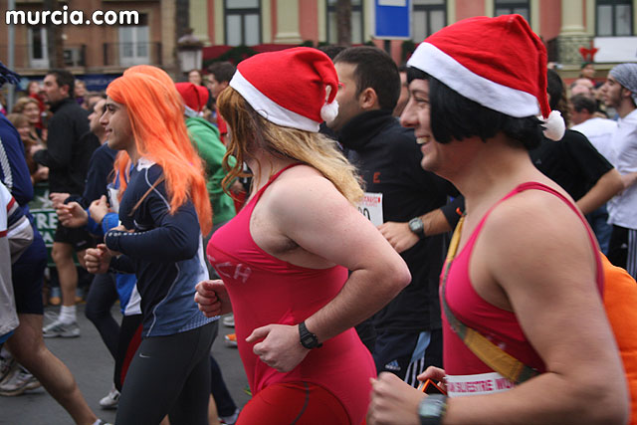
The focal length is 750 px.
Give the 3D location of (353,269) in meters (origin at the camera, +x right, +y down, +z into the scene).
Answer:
(0.09, 0.15, 2.02)

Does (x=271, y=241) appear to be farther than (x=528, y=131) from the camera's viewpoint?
Yes

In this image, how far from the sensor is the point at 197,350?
123 inches

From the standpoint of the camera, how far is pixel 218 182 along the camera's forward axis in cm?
568

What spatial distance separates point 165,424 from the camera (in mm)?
3857

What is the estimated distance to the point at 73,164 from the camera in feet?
23.2

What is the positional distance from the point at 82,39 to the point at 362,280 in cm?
3104

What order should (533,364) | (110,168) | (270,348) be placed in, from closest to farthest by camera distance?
(533,364) < (270,348) < (110,168)

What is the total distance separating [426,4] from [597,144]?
26.3 meters

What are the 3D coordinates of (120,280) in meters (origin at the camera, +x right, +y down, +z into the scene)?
(-0.98, 0.34, 3.74)

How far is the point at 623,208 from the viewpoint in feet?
17.3

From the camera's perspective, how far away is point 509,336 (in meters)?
1.40

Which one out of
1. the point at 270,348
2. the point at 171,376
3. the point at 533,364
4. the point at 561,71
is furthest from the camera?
the point at 561,71

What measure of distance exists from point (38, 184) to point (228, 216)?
10.6 ft

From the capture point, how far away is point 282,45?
96.5ft

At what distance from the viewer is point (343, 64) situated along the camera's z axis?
354 cm

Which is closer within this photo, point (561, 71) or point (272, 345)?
point (272, 345)

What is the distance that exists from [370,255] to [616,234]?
3.87 meters

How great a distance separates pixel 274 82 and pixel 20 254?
2.18 meters

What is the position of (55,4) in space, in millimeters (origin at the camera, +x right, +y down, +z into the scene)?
(-8711, -6883, 24906)

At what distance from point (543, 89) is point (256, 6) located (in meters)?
30.4

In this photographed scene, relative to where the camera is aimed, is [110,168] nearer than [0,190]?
No

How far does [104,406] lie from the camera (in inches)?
190
